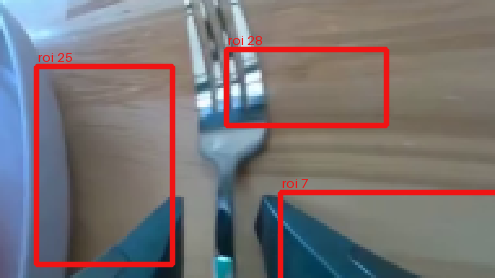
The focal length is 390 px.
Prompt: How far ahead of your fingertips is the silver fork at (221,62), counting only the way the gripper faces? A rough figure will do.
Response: approx. 3 cm

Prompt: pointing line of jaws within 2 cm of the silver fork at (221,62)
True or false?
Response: false

